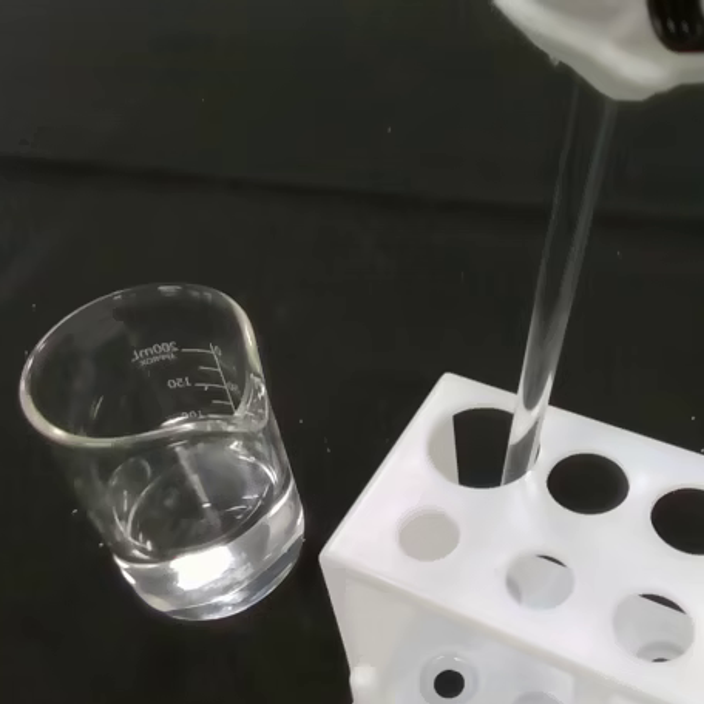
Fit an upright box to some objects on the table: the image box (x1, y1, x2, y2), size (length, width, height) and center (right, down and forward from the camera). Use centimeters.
- glass beaker: [20, 284, 303, 619], [6.7, 6.5, 10.1], [-5.5, 3.7, 32.2] cm

